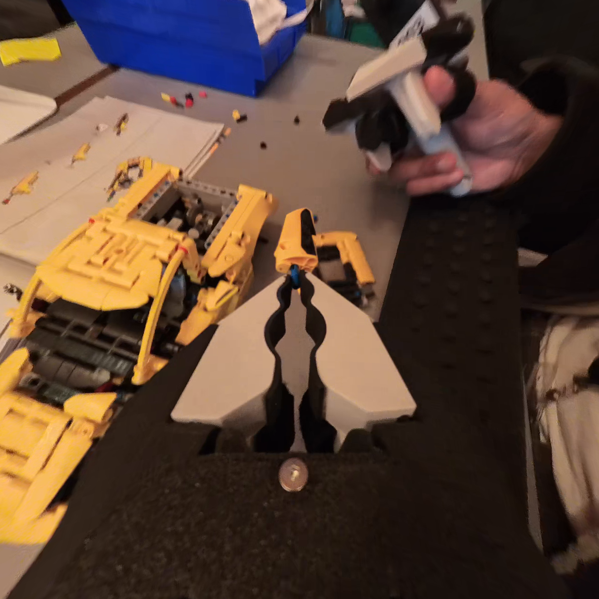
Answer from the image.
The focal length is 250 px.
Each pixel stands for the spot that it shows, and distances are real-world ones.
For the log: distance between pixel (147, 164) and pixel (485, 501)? 37.3 centimetres
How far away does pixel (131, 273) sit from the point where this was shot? 14.4 centimetres
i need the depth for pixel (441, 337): 18.6 centimetres
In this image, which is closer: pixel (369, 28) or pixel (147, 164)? Pixel (147, 164)
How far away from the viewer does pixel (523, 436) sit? 15.2 centimetres
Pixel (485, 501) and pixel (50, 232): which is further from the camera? Pixel (50, 232)
